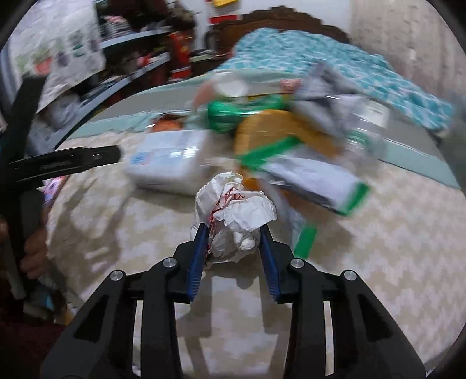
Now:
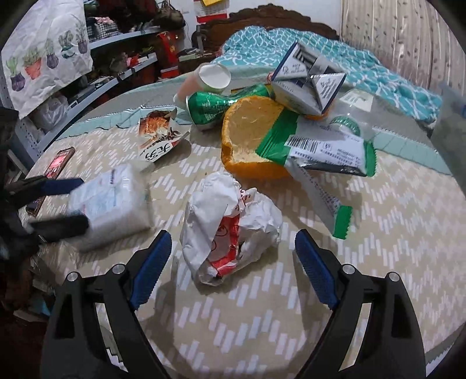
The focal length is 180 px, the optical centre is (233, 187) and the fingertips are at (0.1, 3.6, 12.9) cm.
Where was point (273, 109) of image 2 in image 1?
[290, 124]
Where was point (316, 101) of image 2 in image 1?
[332, 121]
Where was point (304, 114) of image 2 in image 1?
[319, 132]
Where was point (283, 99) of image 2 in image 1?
[302, 115]
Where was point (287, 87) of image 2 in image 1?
[305, 107]
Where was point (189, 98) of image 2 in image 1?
[208, 106]
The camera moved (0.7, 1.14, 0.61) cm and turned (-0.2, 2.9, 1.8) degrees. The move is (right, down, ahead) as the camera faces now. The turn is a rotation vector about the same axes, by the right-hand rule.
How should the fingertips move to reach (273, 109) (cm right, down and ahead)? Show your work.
Same point in image 1: (290, 124)
Lens distortion: too large to triangulate
Depth ≈ 16.0 cm
Right of the camera ≈ 3.9 cm
Down from the camera ≈ -7.5 cm
From the fingertips = (right, down, depth) − fingertips = (3.9, -7.5, 16.0) − (0.1, 3.6, 12.9) = (3.8, -11.1, 3.1) cm
Between the fingers? no
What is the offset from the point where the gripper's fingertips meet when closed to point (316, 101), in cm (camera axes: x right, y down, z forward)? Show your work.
Same point in image 1: (332, 121)
Lens distortion: too large to triangulate
Depth ≈ 11.1 cm
Right of the camera ≈ 6.1 cm
Down from the camera ≈ -6.3 cm
From the fingertips = (right, down, depth) − fingertips = (6.1, -6.3, 11.1) − (0.1, 3.6, 12.9) = (6.0, -9.9, -1.8) cm
Between the fingers? no
